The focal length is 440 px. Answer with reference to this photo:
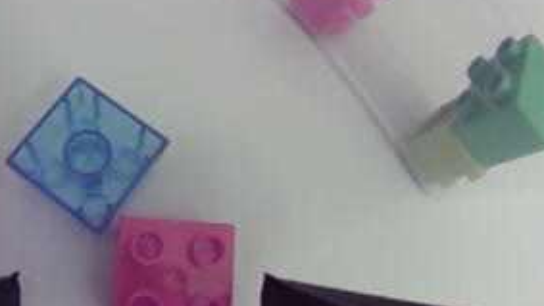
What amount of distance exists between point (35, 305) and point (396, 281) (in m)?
0.12

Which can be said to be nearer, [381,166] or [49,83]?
[49,83]

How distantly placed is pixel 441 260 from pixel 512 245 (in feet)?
0.17

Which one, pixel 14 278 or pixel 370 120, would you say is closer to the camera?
pixel 14 278

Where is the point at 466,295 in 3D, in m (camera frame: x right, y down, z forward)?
(0.085, 0.056, 0.165)

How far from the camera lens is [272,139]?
151 mm

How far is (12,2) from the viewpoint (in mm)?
132

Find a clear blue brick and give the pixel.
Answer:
(91,151)

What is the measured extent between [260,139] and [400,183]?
5.9cm

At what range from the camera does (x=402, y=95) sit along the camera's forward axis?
7.05 inches

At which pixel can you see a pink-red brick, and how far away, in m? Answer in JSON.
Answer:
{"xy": [173, 274], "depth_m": 0.107}

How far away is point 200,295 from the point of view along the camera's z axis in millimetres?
107

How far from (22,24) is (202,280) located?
107mm

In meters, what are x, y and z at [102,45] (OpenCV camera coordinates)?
(-0.056, -0.038, 0.139)

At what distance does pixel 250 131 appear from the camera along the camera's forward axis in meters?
0.15

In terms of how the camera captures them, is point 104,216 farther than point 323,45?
No

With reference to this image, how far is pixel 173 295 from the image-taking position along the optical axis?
0.347ft

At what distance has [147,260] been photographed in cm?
10.3

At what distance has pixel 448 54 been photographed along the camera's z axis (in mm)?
200
